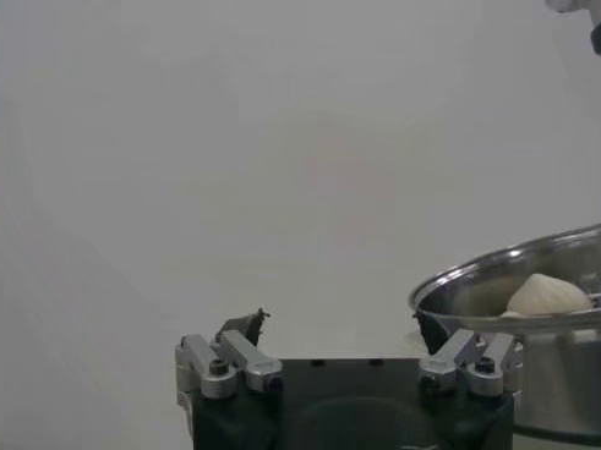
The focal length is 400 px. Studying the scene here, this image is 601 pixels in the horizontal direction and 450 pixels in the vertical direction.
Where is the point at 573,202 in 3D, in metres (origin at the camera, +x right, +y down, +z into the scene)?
(0.474, -0.039, 0.672)

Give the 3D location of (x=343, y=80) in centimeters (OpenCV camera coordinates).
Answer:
(7.3, -24.5, 67.9)

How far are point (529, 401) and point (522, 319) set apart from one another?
50mm

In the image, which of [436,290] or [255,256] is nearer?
[436,290]

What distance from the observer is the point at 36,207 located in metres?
0.655

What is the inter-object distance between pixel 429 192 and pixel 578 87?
0.330m

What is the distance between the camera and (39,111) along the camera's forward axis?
658 mm

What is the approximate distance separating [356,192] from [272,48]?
0.280 meters

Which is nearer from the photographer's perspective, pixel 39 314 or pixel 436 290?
pixel 436 290

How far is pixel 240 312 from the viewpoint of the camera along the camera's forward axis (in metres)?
0.664

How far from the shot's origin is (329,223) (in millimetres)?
672

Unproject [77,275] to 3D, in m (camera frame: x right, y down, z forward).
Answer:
(-0.355, 0.081, 0.656)

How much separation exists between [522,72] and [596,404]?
64.7cm

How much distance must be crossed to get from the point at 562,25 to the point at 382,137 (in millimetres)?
385

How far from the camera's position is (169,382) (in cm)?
65.7

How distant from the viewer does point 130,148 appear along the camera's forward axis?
664 millimetres

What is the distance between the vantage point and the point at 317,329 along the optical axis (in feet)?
2.188

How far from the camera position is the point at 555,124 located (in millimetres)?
679

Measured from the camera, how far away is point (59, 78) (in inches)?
26.03

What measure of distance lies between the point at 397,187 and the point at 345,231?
4.53 inches
